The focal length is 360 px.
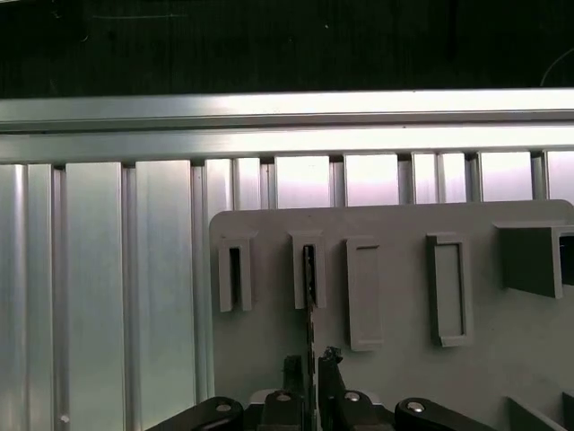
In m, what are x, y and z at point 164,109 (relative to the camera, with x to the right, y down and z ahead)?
(-0.069, -0.063, 0.201)

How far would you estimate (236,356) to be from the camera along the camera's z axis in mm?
193

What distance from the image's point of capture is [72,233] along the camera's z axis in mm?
198

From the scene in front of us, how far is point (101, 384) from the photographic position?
7.74 inches

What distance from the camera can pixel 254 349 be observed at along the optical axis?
7.62 inches

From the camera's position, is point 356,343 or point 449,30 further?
point 449,30

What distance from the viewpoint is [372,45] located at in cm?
101.4

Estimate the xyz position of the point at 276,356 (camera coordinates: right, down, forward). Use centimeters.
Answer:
(-0.5, 7.4, 19.4)

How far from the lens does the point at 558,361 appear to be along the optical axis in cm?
19.7

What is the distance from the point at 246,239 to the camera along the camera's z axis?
17.3 cm

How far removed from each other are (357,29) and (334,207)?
1.00 m

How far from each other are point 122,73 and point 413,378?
3.507 feet

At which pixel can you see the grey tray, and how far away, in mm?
(403,269), 196 mm

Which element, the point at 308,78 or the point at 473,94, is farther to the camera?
the point at 308,78

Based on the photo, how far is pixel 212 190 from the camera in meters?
0.20

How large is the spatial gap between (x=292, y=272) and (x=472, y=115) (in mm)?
139

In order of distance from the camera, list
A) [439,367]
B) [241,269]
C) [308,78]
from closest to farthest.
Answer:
[241,269], [439,367], [308,78]

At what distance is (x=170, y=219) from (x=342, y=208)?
0.315 feet
